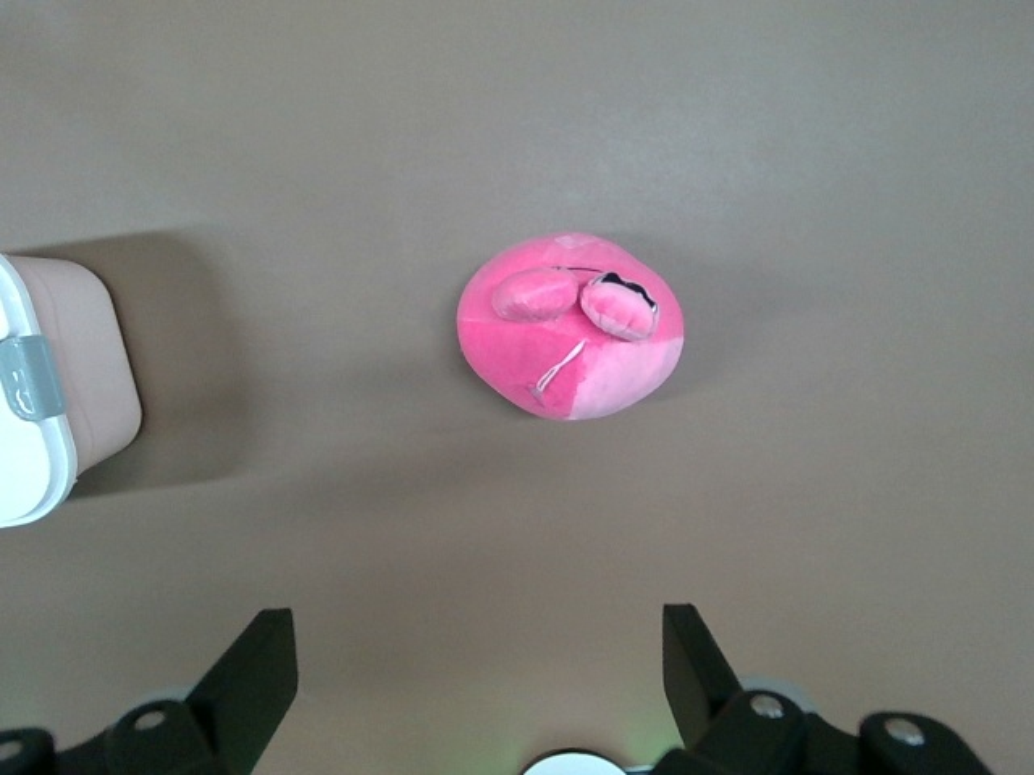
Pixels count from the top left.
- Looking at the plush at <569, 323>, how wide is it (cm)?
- It measures about 17.3 centimetres.
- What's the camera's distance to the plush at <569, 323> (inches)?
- 17.7 inches or so.
